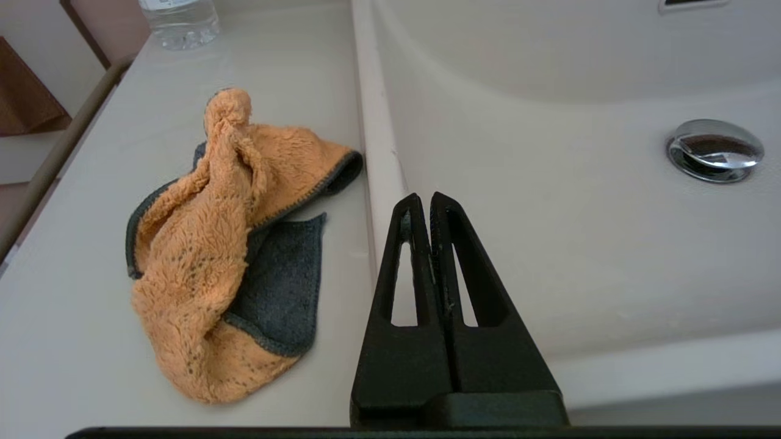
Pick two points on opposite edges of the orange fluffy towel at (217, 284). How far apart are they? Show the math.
Real size ≈ 15.3 cm
Edges: (167, 377), (304, 128)
Size in pixels = √((304 − 167)² + (377 − 128)²) = 284 px
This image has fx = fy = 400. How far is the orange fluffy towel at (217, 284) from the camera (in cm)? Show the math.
Depth = focal length × real size / size in pixels = 400 × 15.3 / 284 = 21.5 cm
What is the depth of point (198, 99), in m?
0.39
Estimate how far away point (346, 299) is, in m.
0.21
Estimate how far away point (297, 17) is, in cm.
49.9
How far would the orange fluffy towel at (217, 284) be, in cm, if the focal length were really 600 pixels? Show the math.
Depth = focal length × real size / size in pixels = 600 × 15.3 / 284 = 32.3 cm
